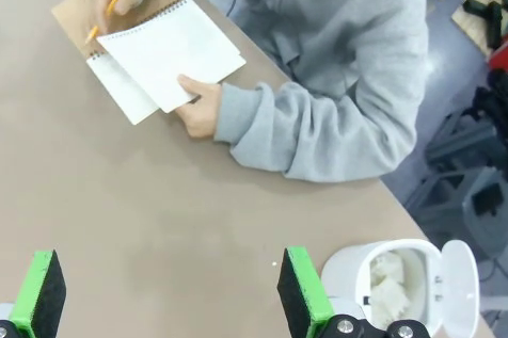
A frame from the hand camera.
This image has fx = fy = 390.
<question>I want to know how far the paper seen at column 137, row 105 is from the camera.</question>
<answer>58.5 centimeters</answer>
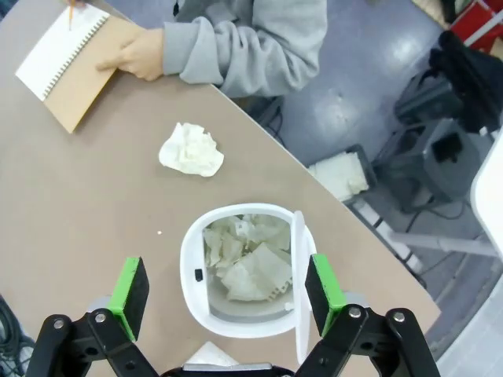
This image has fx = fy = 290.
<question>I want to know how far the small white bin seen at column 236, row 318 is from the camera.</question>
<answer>29.2 centimeters</answer>
